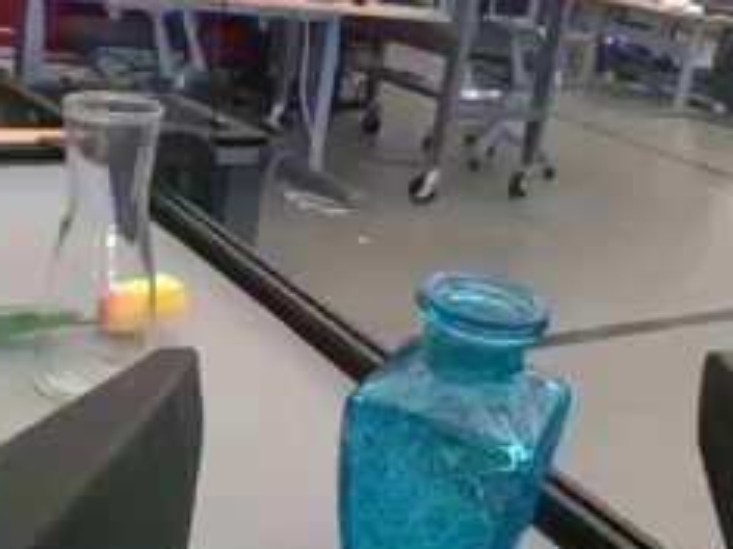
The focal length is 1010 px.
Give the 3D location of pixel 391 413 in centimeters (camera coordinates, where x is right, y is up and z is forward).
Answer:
(0.8, -4.5, 33.7)

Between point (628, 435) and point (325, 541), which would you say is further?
point (628, 435)

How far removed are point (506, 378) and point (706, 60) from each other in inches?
228.31

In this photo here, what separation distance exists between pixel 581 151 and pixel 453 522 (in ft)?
16.610

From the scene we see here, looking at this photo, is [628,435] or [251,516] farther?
[628,435]

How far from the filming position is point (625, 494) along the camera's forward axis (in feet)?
7.282

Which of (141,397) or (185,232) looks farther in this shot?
(185,232)

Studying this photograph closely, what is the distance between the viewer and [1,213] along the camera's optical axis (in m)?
0.684

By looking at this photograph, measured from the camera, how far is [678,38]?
5.632m

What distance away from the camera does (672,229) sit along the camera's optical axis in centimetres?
419.2

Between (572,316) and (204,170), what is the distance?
2419 millimetres

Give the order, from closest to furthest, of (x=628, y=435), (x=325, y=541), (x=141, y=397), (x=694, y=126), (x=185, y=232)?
1. (x=141, y=397)
2. (x=325, y=541)
3. (x=185, y=232)
4. (x=628, y=435)
5. (x=694, y=126)

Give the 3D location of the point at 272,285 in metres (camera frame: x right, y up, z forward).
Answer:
(-0.059, -0.006, 0.637)

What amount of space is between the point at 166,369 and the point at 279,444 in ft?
1.316

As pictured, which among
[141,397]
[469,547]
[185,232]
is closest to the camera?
[141,397]

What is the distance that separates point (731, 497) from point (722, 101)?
5893mm

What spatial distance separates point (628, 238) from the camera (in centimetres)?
400.5

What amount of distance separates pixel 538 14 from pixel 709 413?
14.638 ft

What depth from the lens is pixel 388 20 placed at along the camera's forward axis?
147.60 inches

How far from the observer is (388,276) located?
3.167 metres

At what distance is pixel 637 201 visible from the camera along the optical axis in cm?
451.3

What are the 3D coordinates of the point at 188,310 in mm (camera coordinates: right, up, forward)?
(-108, -21, 615)

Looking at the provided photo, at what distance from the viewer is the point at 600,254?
147.31 inches
